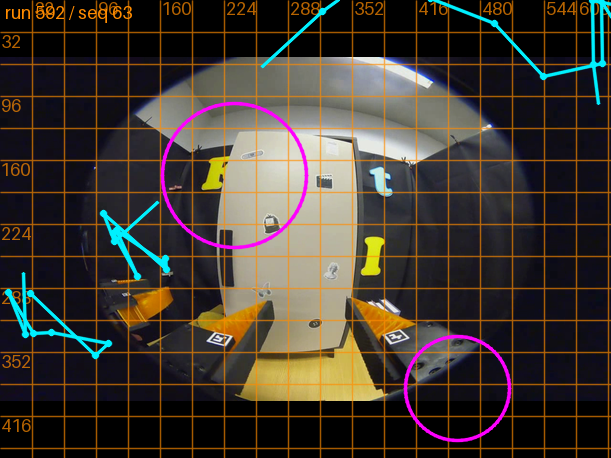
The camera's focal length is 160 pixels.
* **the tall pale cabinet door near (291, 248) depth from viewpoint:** 35.6 cm
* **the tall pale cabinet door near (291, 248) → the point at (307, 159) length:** 26.4 cm
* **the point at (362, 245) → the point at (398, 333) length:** 36.0 cm
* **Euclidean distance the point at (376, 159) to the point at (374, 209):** 50.5 cm
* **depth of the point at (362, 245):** 40.4 cm
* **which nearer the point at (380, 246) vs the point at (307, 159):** the point at (307, 159)
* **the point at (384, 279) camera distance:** 104.1 cm
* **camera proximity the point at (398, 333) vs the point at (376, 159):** the point at (398, 333)
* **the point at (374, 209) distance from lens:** 103.7 cm
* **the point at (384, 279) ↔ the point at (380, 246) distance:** 30.7 cm
